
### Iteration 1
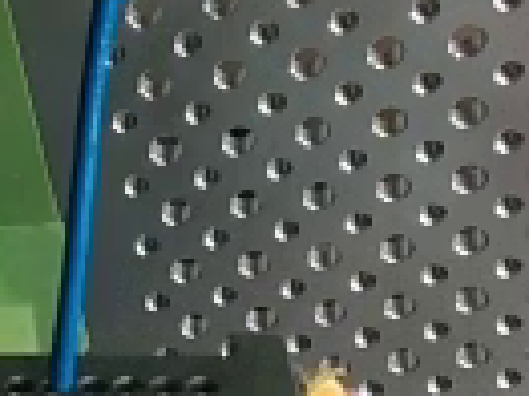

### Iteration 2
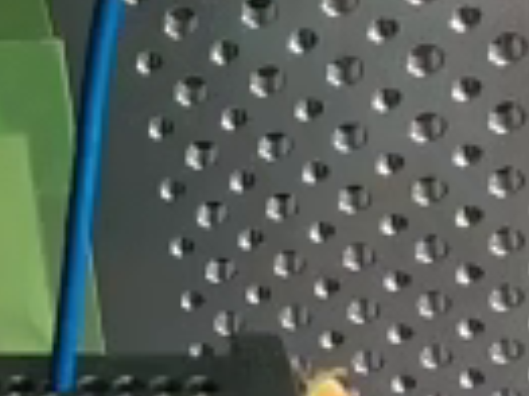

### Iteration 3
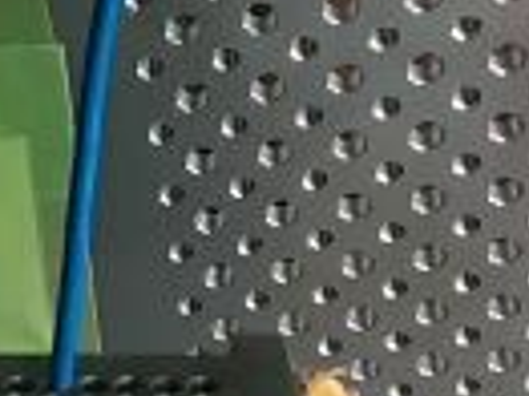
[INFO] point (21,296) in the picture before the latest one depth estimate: 37 centimetres

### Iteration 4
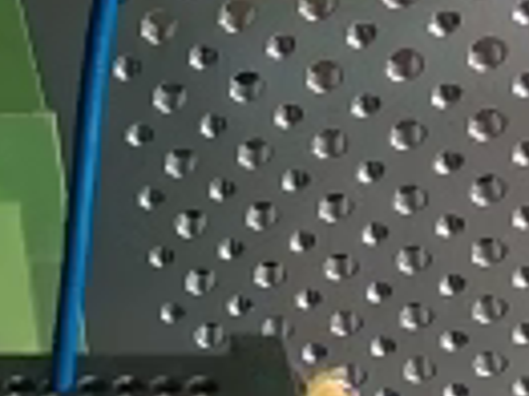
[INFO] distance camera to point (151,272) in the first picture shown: 36 centimetres
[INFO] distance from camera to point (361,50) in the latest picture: 32 centimetres
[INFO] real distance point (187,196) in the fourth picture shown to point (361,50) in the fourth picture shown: 6 centimetres
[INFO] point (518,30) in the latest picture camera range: 32 centimetres
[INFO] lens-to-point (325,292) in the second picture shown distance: 37 centimetres
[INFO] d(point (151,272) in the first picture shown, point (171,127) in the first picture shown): 5 centimetres
